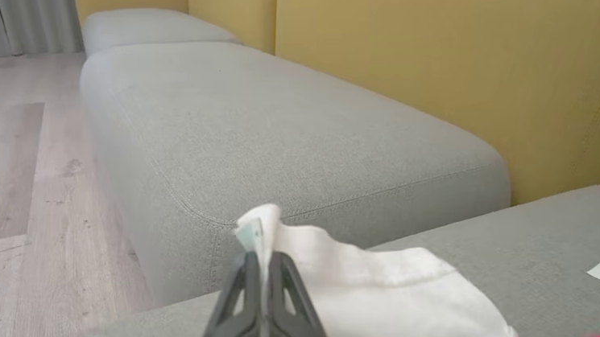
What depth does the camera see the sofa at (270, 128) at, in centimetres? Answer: 61.4
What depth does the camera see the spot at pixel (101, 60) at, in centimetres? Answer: 110.3
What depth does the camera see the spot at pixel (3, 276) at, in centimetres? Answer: 75.7
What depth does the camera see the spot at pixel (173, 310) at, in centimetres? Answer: 27.2
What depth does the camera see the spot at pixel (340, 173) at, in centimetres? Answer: 52.2
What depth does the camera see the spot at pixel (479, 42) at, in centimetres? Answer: 76.5
